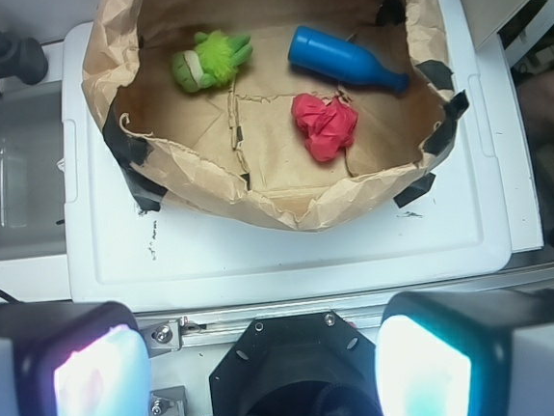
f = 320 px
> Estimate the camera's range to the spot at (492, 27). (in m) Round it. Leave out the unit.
0.29
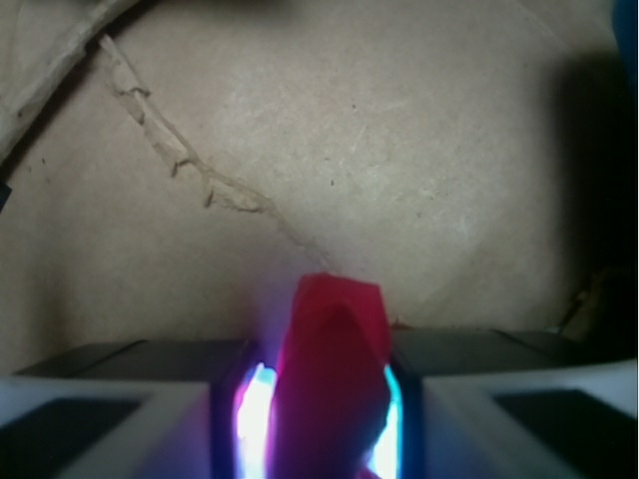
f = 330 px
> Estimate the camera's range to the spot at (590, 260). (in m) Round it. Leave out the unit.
0.06
